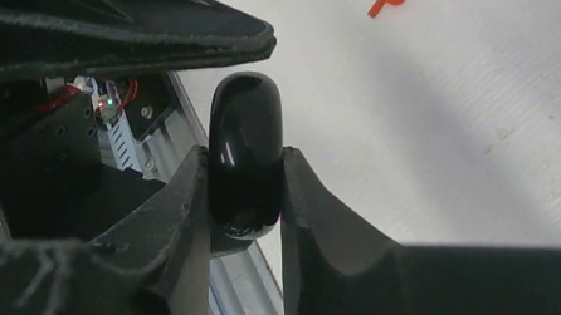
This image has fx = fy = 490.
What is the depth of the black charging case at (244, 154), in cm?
13.4
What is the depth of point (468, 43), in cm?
33.3
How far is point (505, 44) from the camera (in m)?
0.318
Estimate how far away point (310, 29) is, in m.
0.423
